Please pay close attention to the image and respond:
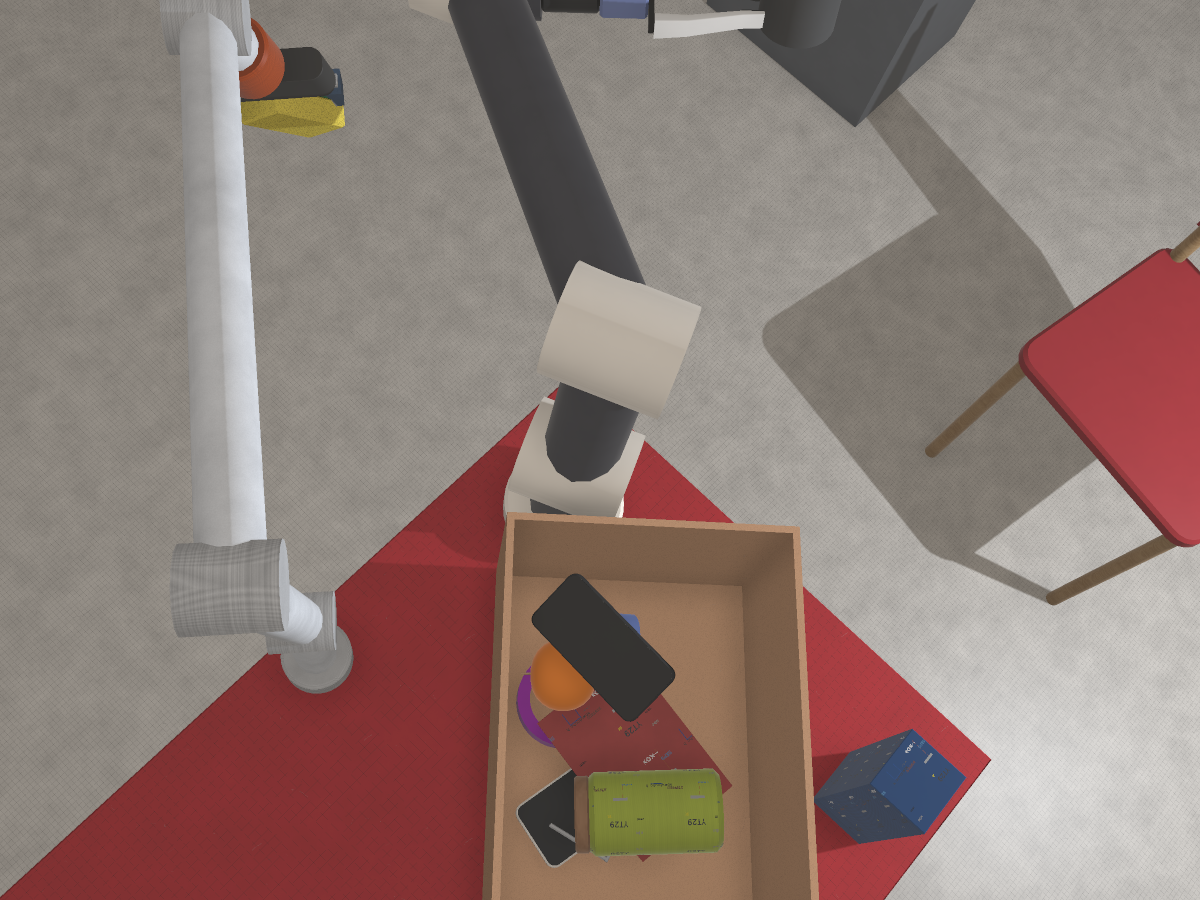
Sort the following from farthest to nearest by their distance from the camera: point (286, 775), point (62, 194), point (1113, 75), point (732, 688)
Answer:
point (1113, 75)
point (62, 194)
point (732, 688)
point (286, 775)

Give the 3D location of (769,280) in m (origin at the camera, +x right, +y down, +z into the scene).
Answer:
(0.368, -0.368, 2.587)

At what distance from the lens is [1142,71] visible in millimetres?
2940

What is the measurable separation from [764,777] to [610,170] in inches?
65.97

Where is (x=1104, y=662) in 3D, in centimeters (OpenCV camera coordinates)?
(100.4, 42.3, 237.2)

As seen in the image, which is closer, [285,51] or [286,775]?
[285,51]

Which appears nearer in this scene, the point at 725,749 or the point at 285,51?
the point at 285,51

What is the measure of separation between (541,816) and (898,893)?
1136mm

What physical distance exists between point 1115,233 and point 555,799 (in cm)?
210.4

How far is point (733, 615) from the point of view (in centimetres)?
140.7

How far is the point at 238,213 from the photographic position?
862mm

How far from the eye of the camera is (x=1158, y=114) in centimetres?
289.8

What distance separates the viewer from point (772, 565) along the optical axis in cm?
129.1

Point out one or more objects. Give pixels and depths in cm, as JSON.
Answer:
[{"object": "sponge", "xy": [294, 115], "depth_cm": 121.4}, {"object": "box", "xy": [889, 789], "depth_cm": 116.6}]

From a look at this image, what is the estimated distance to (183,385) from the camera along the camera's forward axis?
2.328 m

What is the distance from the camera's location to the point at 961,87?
284.8 cm

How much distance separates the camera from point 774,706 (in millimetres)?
1252

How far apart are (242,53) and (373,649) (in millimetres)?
660
